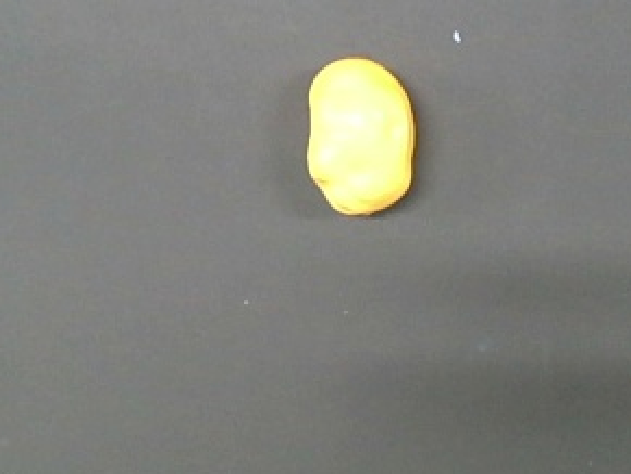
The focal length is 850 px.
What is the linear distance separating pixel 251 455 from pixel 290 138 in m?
0.225

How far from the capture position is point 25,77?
553 mm

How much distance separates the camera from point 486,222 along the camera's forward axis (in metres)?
0.541

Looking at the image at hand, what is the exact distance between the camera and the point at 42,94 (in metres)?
0.554

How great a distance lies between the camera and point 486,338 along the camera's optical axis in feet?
1.833

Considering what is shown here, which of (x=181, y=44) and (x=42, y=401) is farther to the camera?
(x=42, y=401)

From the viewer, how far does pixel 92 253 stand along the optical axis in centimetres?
57.5

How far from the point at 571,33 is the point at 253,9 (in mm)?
197

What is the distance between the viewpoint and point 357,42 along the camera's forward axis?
0.525m

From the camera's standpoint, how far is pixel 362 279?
559 mm

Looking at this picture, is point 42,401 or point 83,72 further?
point 42,401

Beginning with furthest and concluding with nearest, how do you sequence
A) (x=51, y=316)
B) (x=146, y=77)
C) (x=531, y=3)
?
1. (x=51, y=316)
2. (x=146, y=77)
3. (x=531, y=3)

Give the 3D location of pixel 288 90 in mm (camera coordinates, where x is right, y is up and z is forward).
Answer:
(-17, 94, 537)

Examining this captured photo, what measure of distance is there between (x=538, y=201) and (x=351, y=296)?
137 millimetres

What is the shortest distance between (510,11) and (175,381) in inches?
13.05

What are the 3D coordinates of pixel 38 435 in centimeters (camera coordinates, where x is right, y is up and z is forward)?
(-19.7, -14.1, 61.1)

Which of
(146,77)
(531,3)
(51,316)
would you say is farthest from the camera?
(51,316)

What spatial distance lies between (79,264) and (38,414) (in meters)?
0.117

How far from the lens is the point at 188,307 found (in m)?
0.577

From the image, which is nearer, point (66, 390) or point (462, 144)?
point (462, 144)

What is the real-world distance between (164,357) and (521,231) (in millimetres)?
256

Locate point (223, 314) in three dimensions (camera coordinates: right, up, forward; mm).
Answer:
(-62, -52, 575)

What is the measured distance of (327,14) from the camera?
0.523 metres
